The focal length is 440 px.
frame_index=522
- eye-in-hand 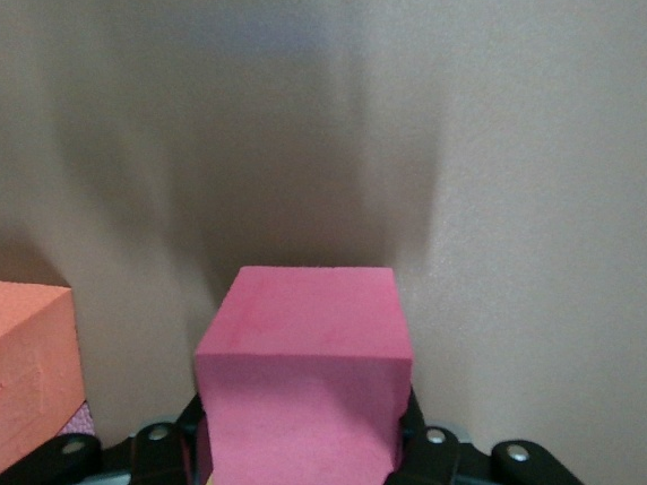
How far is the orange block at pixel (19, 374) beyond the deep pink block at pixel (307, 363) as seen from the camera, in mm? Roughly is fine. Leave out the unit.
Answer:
53
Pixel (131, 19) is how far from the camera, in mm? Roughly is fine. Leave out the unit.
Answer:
156
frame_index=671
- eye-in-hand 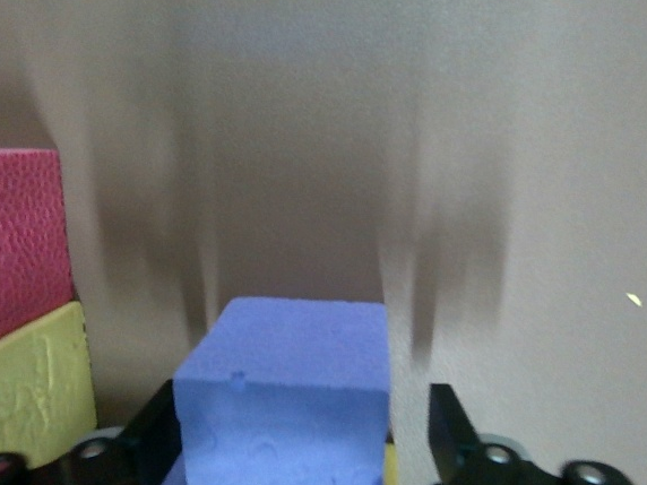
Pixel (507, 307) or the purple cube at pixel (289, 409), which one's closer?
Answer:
purple cube at pixel (289, 409)
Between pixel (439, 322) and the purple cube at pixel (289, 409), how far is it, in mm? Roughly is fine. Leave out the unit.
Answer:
76
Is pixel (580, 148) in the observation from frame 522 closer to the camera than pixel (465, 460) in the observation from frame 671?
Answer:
no
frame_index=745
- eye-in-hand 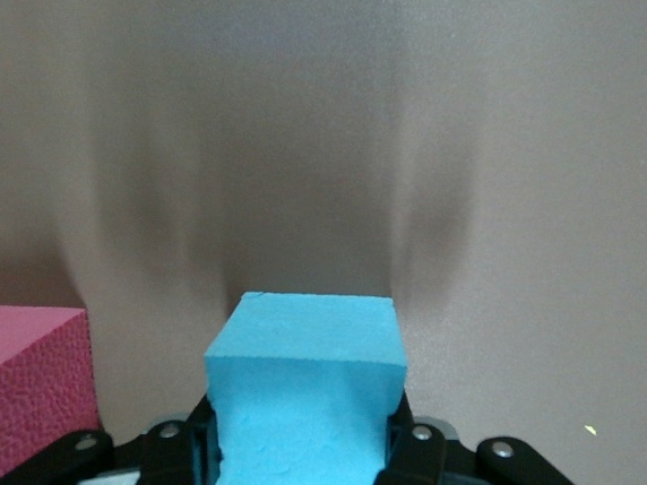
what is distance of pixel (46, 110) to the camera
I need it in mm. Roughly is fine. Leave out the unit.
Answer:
169
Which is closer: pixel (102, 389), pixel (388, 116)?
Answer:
pixel (388, 116)
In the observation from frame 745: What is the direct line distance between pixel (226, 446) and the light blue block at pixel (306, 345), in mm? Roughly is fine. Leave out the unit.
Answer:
38
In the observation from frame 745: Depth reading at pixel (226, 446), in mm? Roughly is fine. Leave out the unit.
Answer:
130
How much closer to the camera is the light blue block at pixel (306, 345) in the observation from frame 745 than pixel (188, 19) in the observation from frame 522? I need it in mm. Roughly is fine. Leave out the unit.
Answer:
23
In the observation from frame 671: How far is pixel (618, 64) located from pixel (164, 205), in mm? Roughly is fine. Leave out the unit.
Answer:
164
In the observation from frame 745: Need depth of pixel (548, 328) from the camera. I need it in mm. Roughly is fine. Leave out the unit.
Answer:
173
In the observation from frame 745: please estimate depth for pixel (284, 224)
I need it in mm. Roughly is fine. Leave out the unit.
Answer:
172
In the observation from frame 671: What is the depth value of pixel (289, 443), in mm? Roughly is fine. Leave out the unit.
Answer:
114
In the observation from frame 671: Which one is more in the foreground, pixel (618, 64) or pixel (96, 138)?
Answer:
pixel (618, 64)
